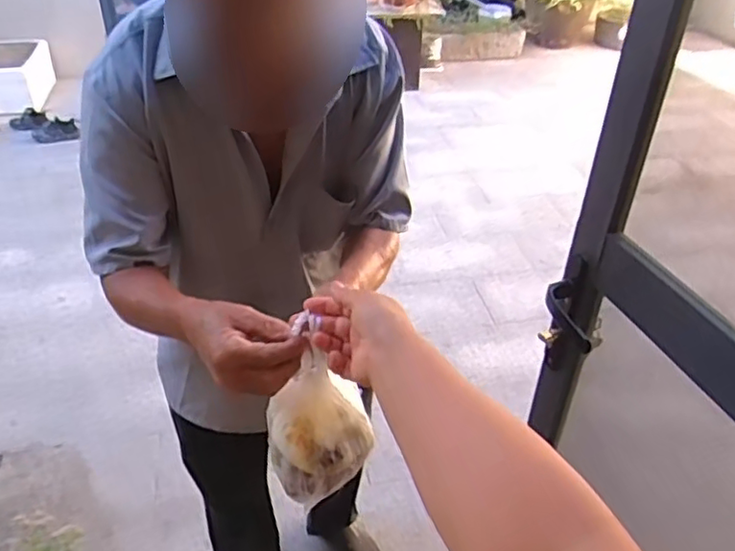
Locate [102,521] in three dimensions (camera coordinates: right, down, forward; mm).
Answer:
(-721, 668, 1708)

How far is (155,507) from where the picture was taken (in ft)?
5.603

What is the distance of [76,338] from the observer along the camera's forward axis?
2281 mm

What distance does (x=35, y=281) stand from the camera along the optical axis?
2.561m

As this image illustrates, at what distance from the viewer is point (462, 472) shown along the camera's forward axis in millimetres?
387

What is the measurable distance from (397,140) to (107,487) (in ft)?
4.704

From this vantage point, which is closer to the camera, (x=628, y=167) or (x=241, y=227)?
(x=628, y=167)

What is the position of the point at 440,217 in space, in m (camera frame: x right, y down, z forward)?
(0.333, -0.263, 2.851)

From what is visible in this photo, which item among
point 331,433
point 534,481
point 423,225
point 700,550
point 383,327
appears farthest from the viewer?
point 423,225

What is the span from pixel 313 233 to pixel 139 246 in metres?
0.231

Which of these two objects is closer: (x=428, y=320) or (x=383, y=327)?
(x=383, y=327)

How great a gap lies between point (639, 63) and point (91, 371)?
1.996 m

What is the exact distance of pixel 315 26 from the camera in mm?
712

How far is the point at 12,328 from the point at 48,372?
30.8 cm

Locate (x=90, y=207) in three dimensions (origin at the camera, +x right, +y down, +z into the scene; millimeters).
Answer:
(-349, -85, 792)

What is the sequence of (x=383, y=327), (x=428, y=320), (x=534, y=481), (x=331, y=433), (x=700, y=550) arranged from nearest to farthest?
1. (x=534, y=481)
2. (x=383, y=327)
3. (x=331, y=433)
4. (x=700, y=550)
5. (x=428, y=320)

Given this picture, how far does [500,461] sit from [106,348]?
6.930 ft

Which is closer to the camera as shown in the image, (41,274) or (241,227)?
(241,227)

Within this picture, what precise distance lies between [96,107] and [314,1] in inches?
11.26

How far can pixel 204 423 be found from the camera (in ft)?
3.490

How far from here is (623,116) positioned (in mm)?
707

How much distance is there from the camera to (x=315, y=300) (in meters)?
0.612

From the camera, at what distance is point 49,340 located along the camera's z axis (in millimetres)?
2270
